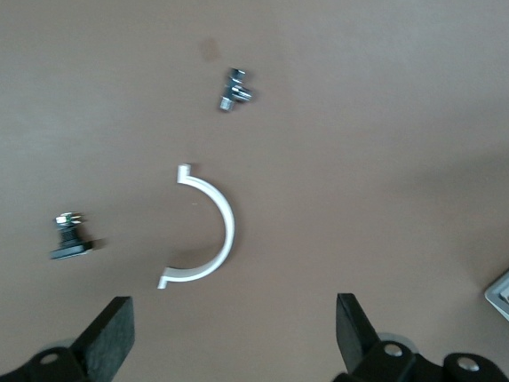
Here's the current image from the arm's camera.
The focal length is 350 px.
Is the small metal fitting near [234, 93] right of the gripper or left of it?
left
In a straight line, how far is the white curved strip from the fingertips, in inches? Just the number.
15.1
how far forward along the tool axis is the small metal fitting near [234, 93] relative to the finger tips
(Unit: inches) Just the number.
12.5
